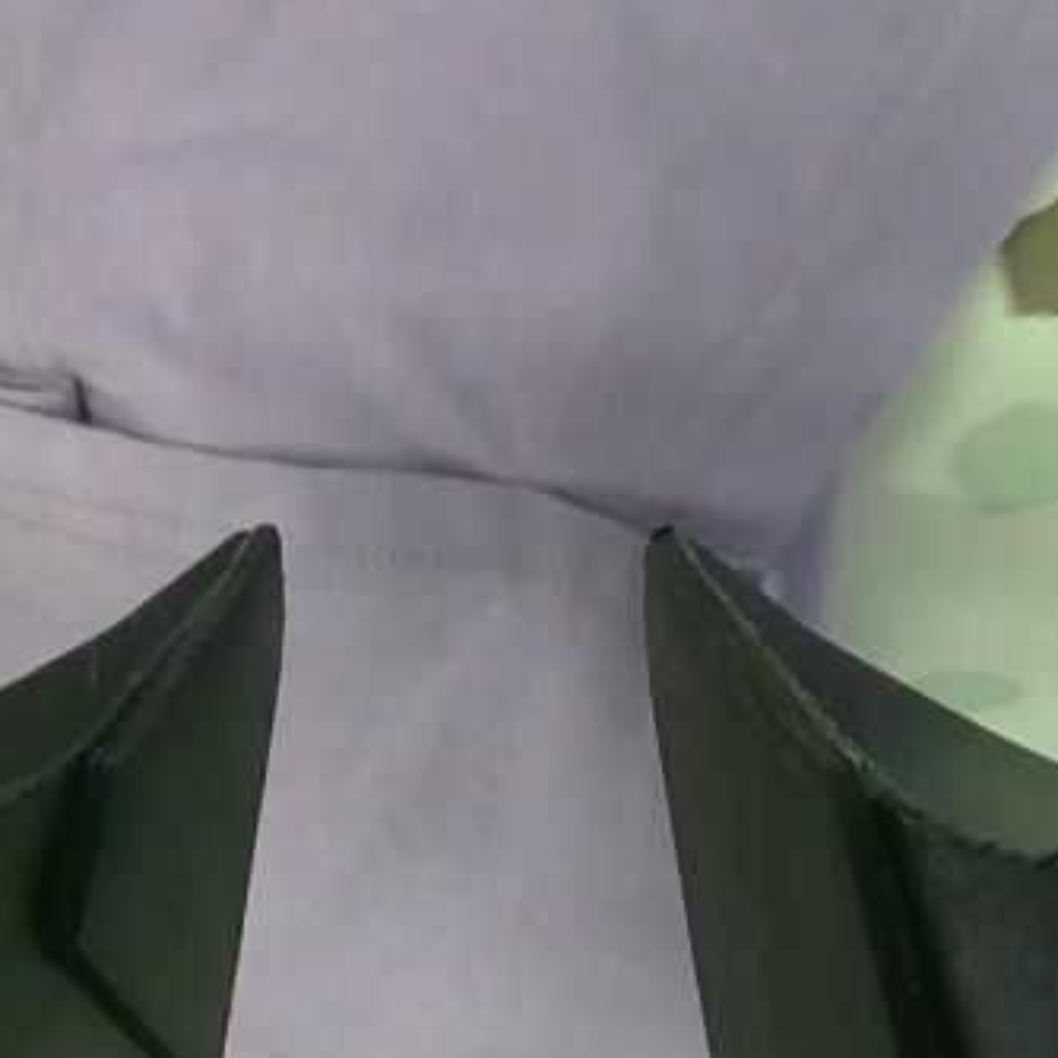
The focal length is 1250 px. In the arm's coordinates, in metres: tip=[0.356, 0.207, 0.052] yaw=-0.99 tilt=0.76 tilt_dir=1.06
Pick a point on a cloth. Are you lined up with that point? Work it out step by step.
Cloth: at (422, 99)
Where the gripper would land if lowered vertically: (572, 478)
Gap right in the image ≈ -0.023 m
Gap up in the image ≈ 0.054 m
Image right, in the arm's axes = (cos(yaw), sin(yaw)) = (cos(-0.99), sin(-0.99)) = (0.549, -0.836)
Image up, in the arm's axes = (-sin(yaw), cos(yaw)) = (0.836, 0.549)
Move = gap right * image right + gap up * image up = -0.023 * (0.549, -0.836) + 0.054 * (0.836, 0.549) = (0.033, 0.049) m
Goal = tip + move = (0.356, 0.207) + (0.033, 0.049) = (0.389, 0.256) m
Length of the move = sqrt(0.033^2 + 0.049^2) = 0.059 m
Lined up (within 0.02 m)? 0.059 >= 0.02, so no
